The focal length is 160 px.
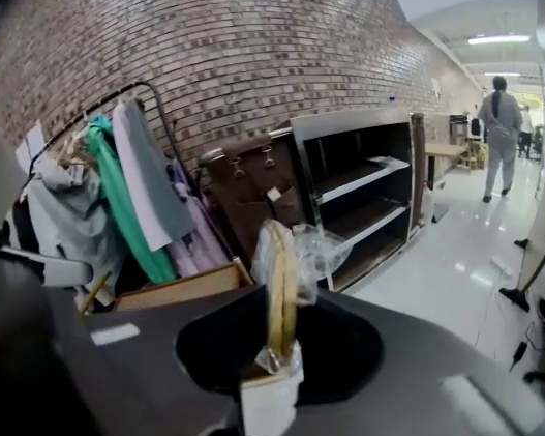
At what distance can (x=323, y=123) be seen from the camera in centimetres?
46.8

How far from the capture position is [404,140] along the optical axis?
667 millimetres

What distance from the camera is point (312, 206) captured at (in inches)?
22.35

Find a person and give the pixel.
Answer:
[500, 137]

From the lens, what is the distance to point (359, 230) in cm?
79.1

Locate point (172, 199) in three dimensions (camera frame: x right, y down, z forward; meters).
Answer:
(-0.328, -0.057, 0.469)

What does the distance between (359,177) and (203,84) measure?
1.006m

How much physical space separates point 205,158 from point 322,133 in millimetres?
397

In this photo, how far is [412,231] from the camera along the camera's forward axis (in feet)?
3.184

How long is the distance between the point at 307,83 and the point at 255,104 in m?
0.410

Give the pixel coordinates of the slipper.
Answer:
[279,278]

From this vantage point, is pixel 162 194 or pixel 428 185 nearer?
pixel 162 194

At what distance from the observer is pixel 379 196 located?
1034 millimetres

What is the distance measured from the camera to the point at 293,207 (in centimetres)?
53.4

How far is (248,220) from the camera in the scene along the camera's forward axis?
0.530m

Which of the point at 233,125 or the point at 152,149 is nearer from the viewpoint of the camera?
the point at 152,149

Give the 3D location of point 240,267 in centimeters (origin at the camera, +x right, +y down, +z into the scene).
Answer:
(-12.0, 18.5, 57.0)

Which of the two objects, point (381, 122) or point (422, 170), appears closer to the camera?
point (381, 122)

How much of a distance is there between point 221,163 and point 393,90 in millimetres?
1862
